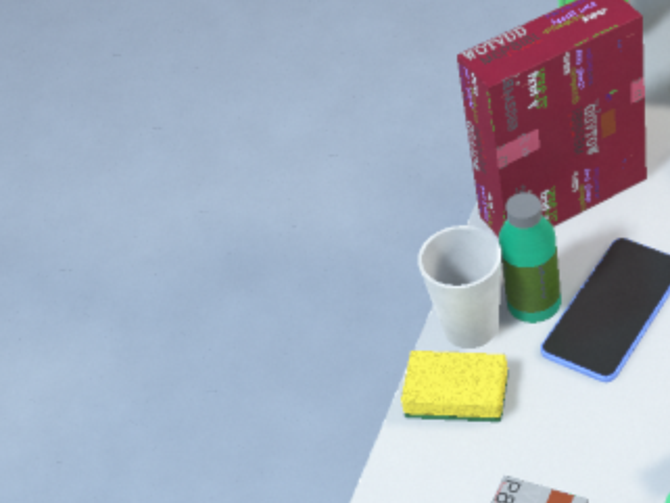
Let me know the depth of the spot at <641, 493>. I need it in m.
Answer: 1.19
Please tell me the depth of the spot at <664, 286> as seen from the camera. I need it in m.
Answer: 1.32
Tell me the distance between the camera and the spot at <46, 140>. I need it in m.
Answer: 2.75
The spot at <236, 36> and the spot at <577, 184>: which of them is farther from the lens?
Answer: spot at <236, 36>
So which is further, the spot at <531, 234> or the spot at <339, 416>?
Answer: spot at <339, 416>
